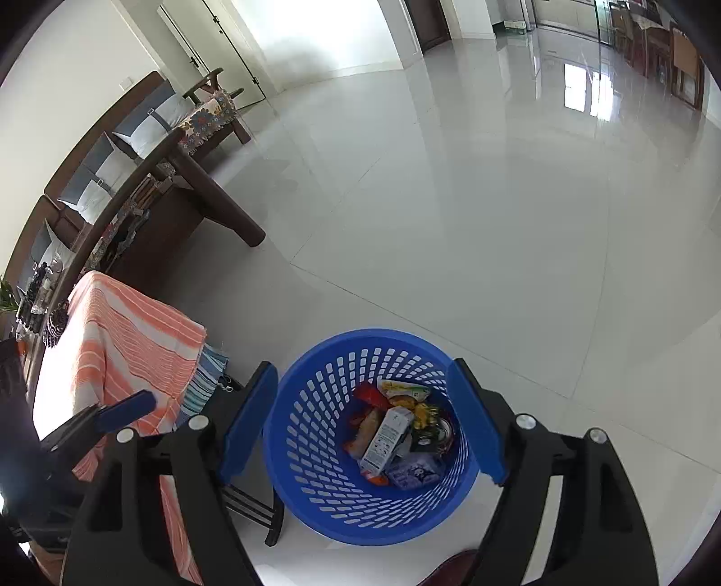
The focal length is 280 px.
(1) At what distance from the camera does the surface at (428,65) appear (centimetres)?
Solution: The depth is 144.7 centimetres.
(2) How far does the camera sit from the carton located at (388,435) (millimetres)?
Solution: Depth: 405 millimetres.
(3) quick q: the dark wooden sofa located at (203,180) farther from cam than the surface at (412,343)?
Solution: yes
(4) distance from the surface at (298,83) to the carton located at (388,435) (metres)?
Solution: Around 2.889 metres.
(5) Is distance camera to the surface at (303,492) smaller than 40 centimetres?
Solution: yes
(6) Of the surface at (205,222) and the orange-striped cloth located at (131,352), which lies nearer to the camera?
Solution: the orange-striped cloth located at (131,352)
